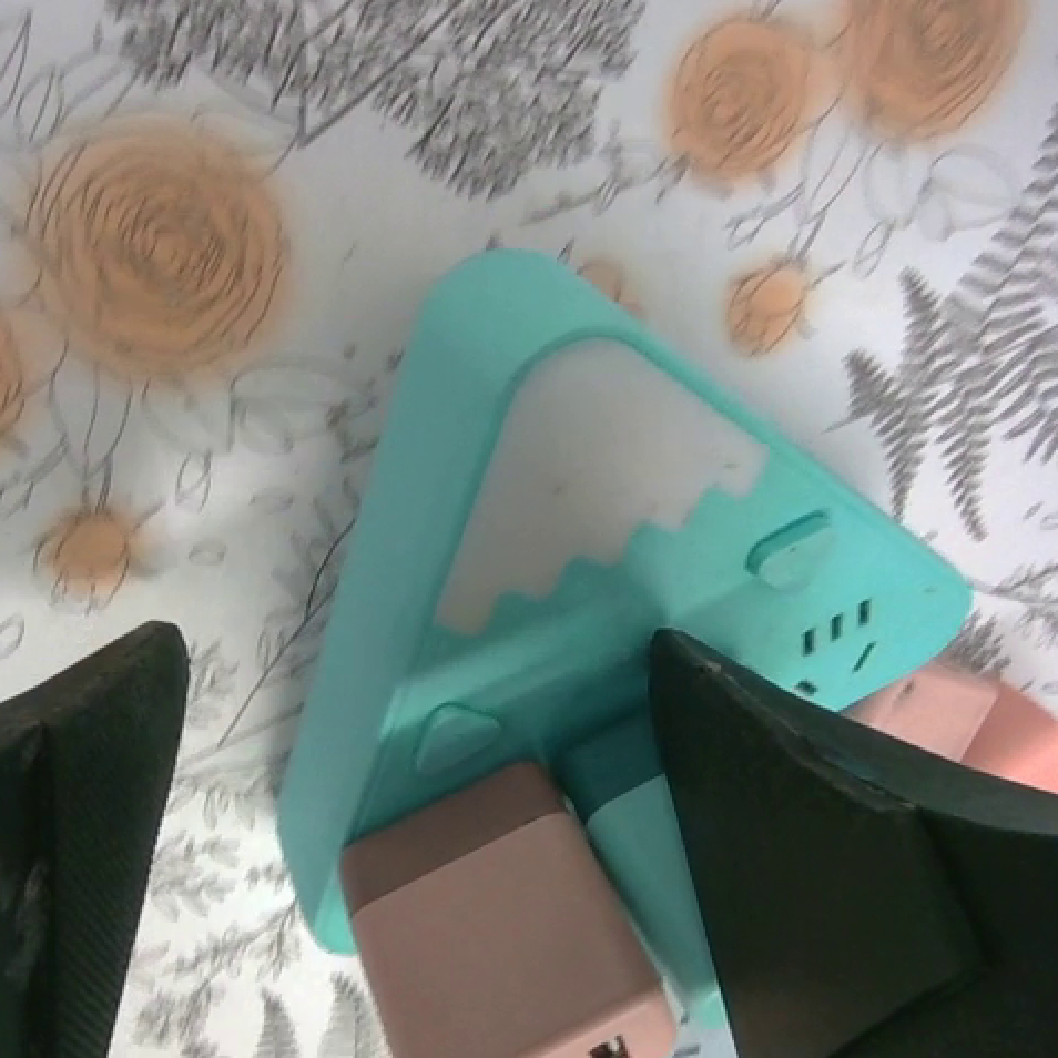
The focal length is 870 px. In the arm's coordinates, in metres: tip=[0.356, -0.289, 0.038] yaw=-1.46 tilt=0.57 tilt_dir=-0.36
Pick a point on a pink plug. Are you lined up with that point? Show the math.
Pink plug: at (493, 943)
Spot straight below the gripper: (413, 643)
Error right in the picture: about 0.002 m
Error up in the picture: about -0.030 m
Picture right, in the arm's axes = (cos(yaw), sin(yaw)) = (cos(-1.46), sin(-1.46)) = (0.111, -0.994)
Picture up, in the arm's axes = (-sin(yaw), cos(yaw)) = (0.994, 0.111)
Move = error right * picture right + error up * picture up = 0.002 * (0.111, -0.994) + (-0.030) * (0.994, 0.111) = (-0.030, -0.005) m
New position = tip + move = (0.356, -0.289) + (-0.030, -0.005) = (0.326, -0.294) m
Distance to move = sqrt((-0.030)^2 + (-0.005)^2) = 0.030 m
Lined up (within 0.02 m)? 0.030 >= 0.02, so no
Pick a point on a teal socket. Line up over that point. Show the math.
Teal socket: at (593, 511)
Spot straight below the gripper: (413, 643)
Error right in the picture: about 0.022 m
Error up in the picture: about 0.029 m
Picture right, in the arm's axes = (cos(yaw), sin(yaw)) = (cos(-1.46), sin(-1.46)) = (0.111, -0.994)
Picture up, in the arm's axes = (-sin(yaw), cos(yaw)) = (0.994, 0.111)
Move = error right * picture right + error up * picture up = 0.022 * (0.111, -0.994) + 0.029 * (0.994, 0.111) = (0.031, -0.019) m
New position = tip + move = (0.356, -0.289) + (0.031, -0.019) = (0.387, -0.308) m
Distance to move = sqrt(0.031^2 + (-0.019)^2) = 0.036 m
Lined up before moving (within 0.02 m)? 0.036 >= 0.02, so no
